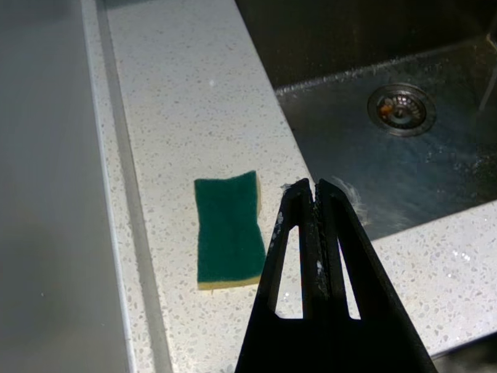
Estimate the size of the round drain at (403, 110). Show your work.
Physical span ≈ 11.8 cm
Edge pixels: (367, 110), (434, 110)
Apparent span = 434 − 367 = 67 px
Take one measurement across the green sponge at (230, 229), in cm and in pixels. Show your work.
Physical span ≈ 5.1 cm
Edge pixels: (199, 233), (258, 227)
Apparent span = √((258 − 199)² + (233 − 227)²) = 59 px
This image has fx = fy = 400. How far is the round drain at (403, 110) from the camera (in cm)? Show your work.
Depth = focal length × physical span ÷ apparent span = 400 × 11.8 ÷ 67 = 70.4 cm
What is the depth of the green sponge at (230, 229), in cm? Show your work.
Depth = focal length × physical span ÷ apparent span = 400 × 5.1 ÷ 59 = 34.6 cm
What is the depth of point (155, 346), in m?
0.273
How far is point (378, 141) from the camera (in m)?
0.672
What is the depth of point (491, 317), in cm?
31.0
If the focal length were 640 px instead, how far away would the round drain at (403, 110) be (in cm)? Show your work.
Depth = focal length × physical span ÷ apparent span = 640 × 11.8 ÷ 67 = 112.7 cm
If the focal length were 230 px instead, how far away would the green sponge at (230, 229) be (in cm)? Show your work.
Depth = focal length × physical span ÷ apparent span = 230 × 5.1 ÷ 59 = 19.9 cm
